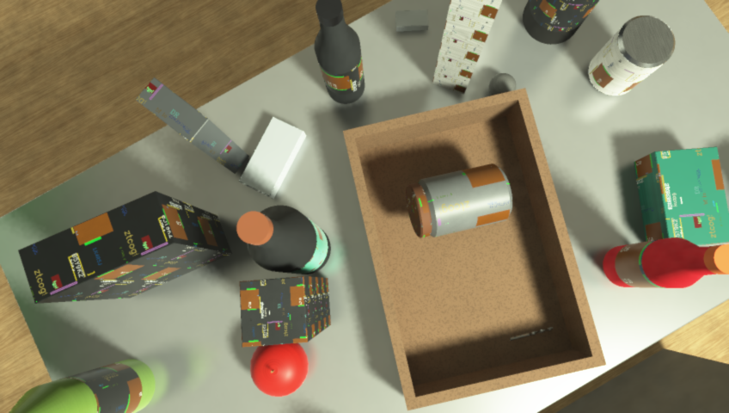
point-to-point distance the spot at (13, 109)–the bottle @ (664, 263): 207.5 centimetres
the box @ (683, 195) depth value: 68.8 centimetres
the bottle @ (664, 263) z distance from camera: 58.6 centimetres
the spot at (42, 376) to the ball @ (501, 83) depth separation: 94.2 centimetres
the can @ (631, 55) range from camera: 67.0 centimetres
range to the spot at (188, 6): 186.0 centimetres
the spot at (91, 51) or the spot at (468, 209) farther away: the spot at (91, 51)
